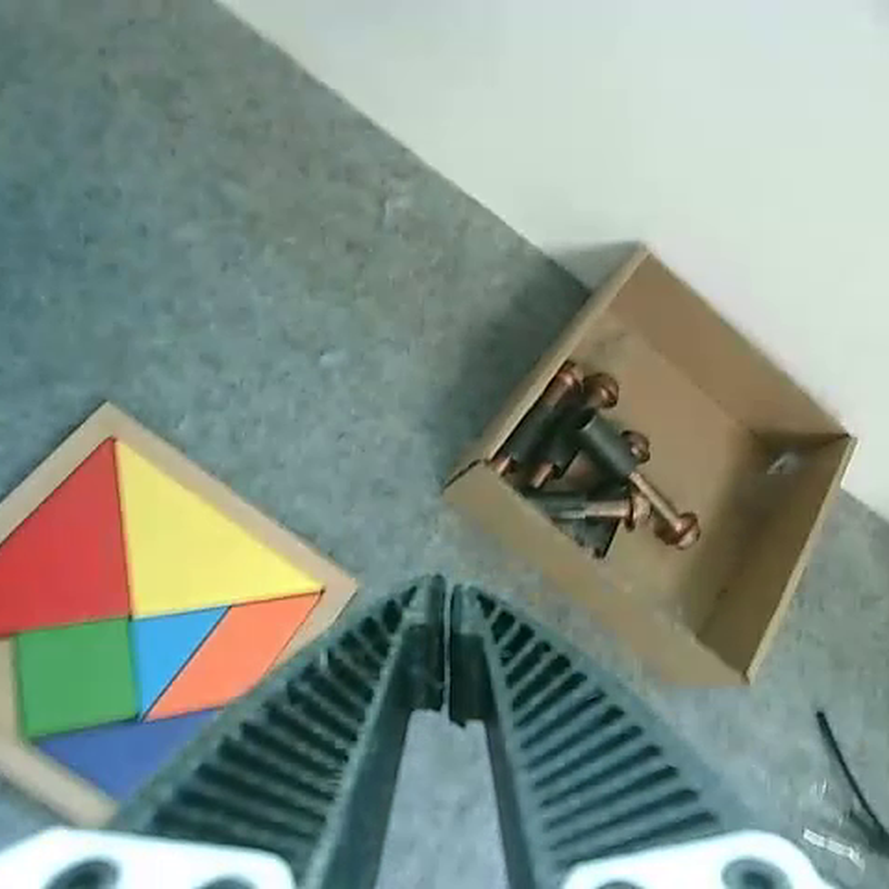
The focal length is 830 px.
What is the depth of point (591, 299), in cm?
44.3
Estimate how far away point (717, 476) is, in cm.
45.4
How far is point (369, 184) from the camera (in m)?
0.421
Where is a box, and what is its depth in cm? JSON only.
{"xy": [749, 454], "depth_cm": 46.9}
